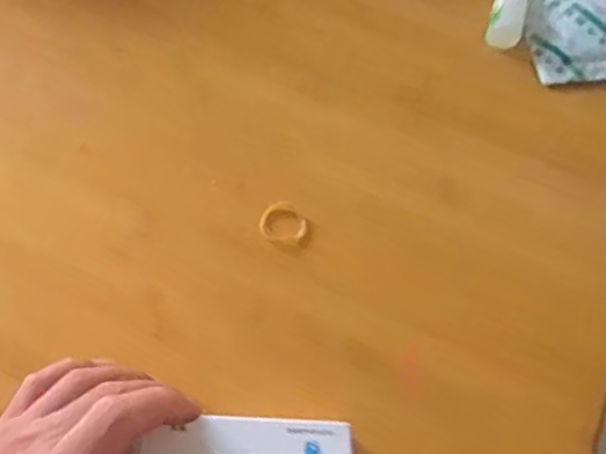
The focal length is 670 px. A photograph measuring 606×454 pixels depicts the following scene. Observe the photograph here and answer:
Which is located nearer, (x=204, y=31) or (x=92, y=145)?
(x=92, y=145)

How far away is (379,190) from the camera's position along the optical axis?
46.5 cm

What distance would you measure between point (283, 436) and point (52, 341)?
146 millimetres

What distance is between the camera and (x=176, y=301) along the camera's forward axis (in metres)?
0.402

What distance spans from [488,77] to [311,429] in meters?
0.292

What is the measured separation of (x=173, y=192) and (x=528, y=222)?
0.223 metres

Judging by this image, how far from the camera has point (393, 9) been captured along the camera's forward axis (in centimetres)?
53.4

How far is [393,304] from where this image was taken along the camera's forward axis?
42.9cm

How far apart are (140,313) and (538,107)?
0.309 m

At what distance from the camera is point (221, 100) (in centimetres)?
47.0

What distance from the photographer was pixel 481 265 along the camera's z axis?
446 millimetres

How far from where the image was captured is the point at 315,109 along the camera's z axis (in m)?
0.483

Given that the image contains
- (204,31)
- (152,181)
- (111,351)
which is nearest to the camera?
(111,351)

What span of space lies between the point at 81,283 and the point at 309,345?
0.144 metres

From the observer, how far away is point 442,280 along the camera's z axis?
0.440m

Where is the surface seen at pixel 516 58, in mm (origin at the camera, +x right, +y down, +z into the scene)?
(144, -118, 531)

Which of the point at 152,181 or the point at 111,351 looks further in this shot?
the point at 152,181

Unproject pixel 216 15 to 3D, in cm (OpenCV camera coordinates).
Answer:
(-6.6, -15.5, 50.0)

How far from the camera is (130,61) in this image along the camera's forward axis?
0.470m

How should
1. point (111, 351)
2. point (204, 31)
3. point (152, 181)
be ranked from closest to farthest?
point (111, 351) → point (152, 181) → point (204, 31)

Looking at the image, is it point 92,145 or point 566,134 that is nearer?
point 92,145

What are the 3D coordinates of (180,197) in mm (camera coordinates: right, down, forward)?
(-80, -19, 429)

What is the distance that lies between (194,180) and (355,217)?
107 mm
